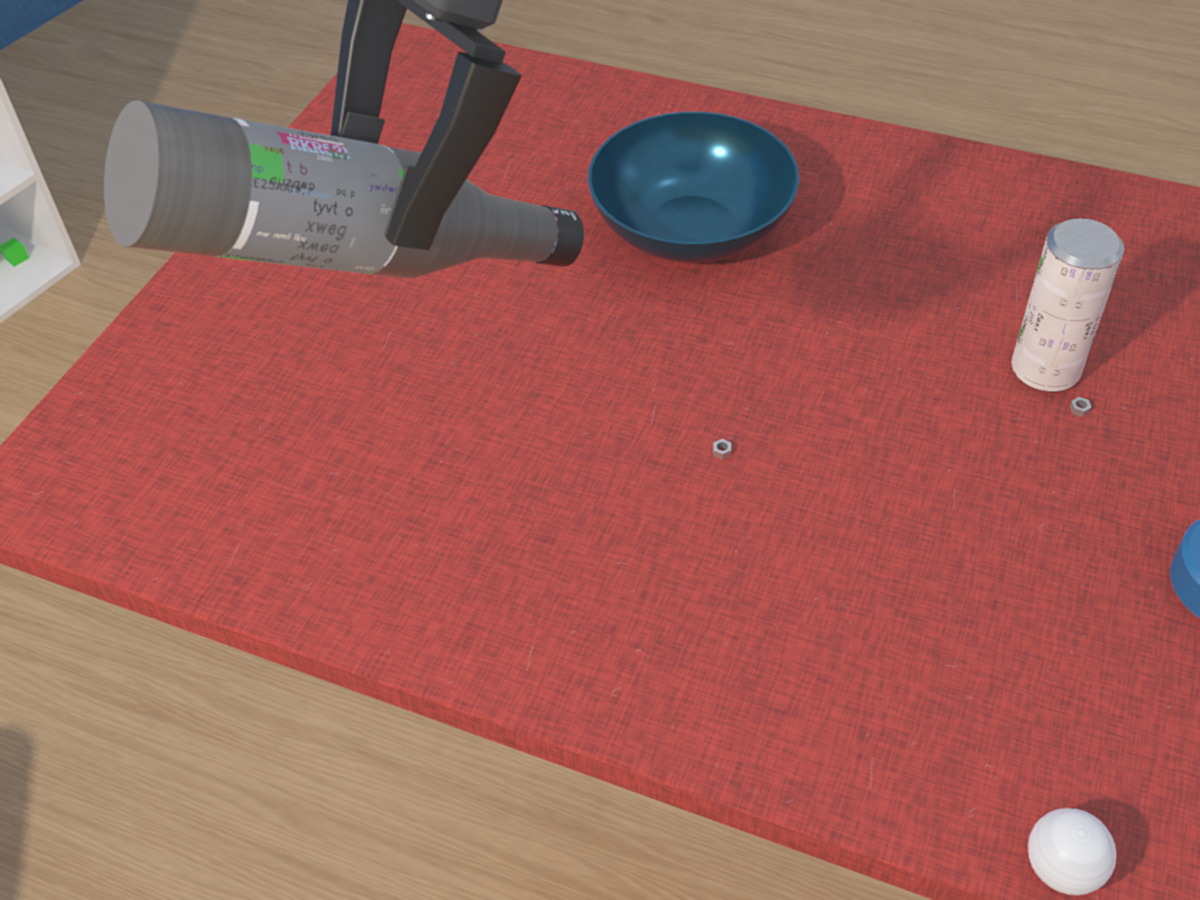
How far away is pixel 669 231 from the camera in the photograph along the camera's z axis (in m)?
1.171

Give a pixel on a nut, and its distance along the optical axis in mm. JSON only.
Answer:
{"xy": [722, 445], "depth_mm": 1011}

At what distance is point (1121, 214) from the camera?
1.172 meters

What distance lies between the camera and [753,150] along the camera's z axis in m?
1.189

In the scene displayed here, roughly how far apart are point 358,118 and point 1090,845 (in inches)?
21.86

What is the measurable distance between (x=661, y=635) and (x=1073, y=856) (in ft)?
0.953

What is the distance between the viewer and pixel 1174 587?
2.992 ft

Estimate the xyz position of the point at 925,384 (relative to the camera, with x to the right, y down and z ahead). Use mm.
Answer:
(254, -51, 1049)

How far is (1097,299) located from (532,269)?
45.7cm

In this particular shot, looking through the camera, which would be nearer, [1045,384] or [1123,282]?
[1045,384]

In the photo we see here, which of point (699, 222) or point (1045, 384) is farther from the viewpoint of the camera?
point (699, 222)

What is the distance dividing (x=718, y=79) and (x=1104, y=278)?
6.847 feet

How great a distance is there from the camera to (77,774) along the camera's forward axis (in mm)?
1885

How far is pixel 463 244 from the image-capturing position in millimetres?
640

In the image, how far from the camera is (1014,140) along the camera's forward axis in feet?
9.006

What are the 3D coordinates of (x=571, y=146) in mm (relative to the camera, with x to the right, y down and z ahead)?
(-27, -285, 1260)

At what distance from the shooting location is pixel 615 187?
3.877 feet

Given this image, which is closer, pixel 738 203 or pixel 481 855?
pixel 738 203
